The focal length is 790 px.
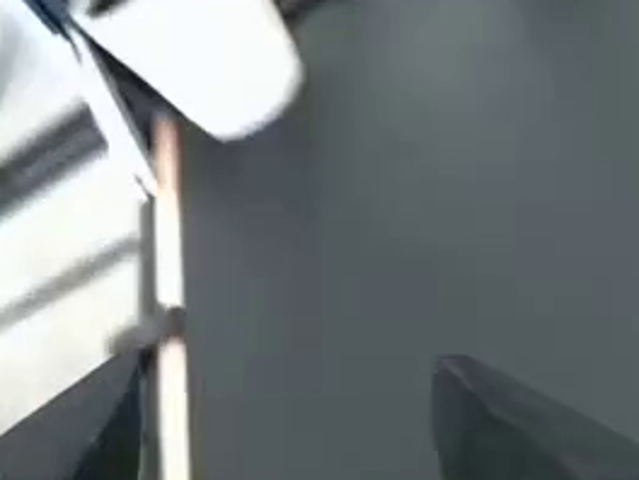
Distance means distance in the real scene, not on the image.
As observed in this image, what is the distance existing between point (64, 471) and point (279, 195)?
459 mm

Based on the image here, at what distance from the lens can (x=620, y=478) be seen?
2.84 inches

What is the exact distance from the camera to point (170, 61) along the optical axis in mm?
528

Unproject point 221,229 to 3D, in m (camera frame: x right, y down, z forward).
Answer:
(-0.069, -0.007, 0.534)

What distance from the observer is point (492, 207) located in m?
0.425

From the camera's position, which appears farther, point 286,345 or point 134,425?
point 286,345

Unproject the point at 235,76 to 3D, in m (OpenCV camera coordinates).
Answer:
(-0.061, -0.115, 0.552)

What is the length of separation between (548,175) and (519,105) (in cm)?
6.0

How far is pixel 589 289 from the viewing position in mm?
367

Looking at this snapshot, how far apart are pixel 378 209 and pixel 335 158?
6.6cm

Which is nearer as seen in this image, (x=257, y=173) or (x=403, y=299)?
(x=403, y=299)

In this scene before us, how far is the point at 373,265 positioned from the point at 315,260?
4.1 cm

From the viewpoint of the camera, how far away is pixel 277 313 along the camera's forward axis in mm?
454

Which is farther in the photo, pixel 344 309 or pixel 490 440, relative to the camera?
pixel 344 309

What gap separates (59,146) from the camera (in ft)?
2.365

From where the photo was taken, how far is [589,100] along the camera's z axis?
1.438 feet

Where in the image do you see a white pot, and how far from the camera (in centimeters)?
(194, 18), 50.8 centimeters

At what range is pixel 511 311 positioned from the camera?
37.9 centimetres
